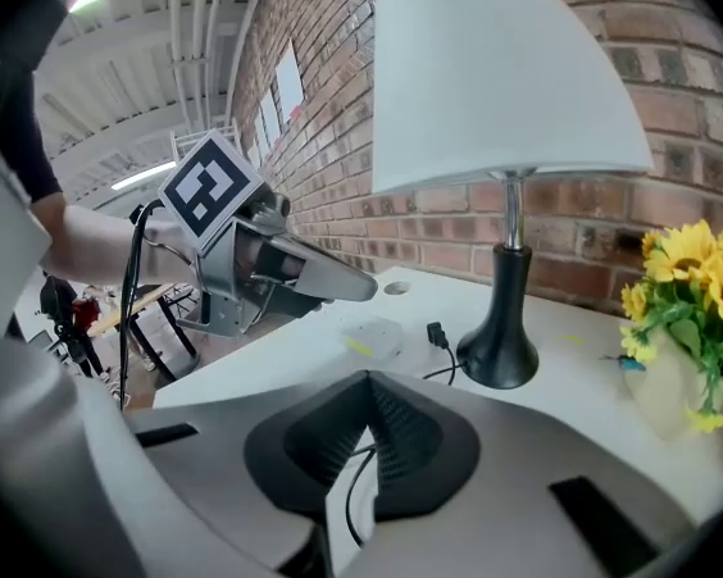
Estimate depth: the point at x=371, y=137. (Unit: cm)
37.3

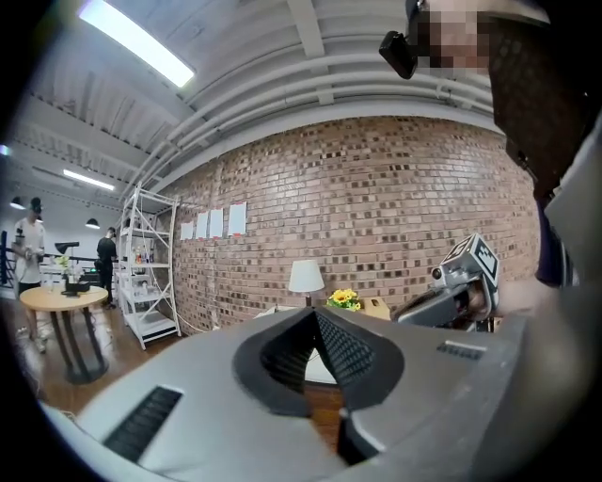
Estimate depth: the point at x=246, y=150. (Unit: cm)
130.3

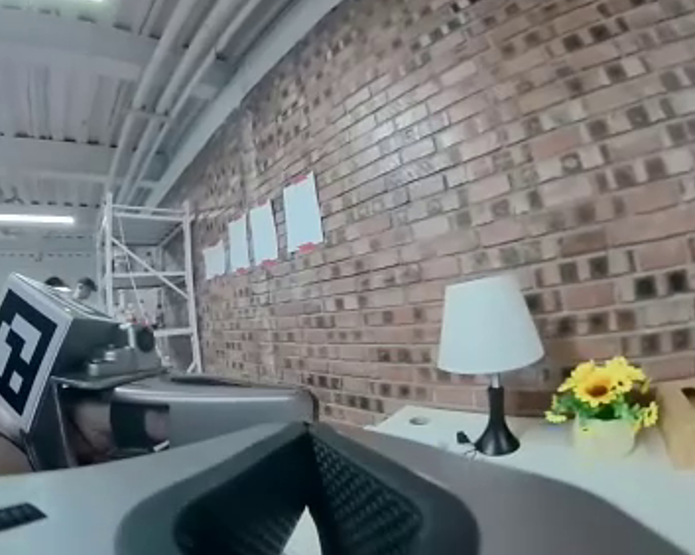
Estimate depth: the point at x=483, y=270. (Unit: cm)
75.2

